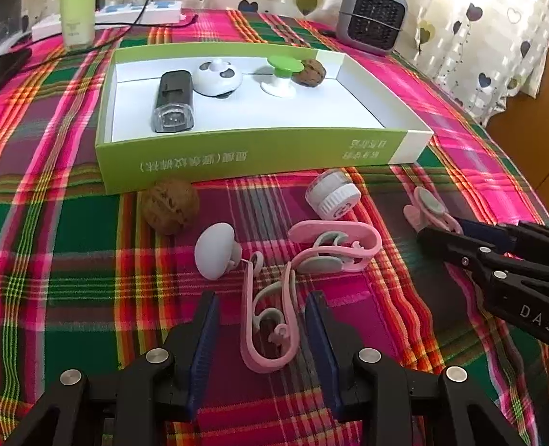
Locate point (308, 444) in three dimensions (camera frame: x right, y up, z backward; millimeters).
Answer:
(15, -90, -95)

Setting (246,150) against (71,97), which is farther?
(71,97)

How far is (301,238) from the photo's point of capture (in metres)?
0.150

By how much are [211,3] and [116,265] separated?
1.855 feet

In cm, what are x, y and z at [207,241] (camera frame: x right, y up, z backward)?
(-2.8, -0.8, -12.3)

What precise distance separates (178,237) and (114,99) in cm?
14.2

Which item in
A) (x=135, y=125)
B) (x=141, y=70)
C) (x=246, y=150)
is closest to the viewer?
(x=246, y=150)

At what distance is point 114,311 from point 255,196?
3.92 inches

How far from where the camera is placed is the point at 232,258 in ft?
0.417

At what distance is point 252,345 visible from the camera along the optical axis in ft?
0.361

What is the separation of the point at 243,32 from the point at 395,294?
403 millimetres

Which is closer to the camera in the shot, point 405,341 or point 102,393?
point 102,393

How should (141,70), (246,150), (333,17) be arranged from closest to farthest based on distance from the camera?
(246,150) < (141,70) < (333,17)

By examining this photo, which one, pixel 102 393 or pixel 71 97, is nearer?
pixel 102 393

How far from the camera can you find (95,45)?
0.907 ft

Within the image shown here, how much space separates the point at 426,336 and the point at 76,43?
1.479 ft

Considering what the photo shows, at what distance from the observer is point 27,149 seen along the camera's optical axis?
6.04 inches

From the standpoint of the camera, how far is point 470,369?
12.8cm

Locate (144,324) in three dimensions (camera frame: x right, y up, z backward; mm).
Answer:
(-55, -44, -112)

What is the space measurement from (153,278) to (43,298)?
5.8 centimetres

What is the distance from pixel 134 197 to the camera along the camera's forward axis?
0.151 metres

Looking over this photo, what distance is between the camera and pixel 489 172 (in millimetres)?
278

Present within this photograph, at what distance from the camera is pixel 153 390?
0.061m
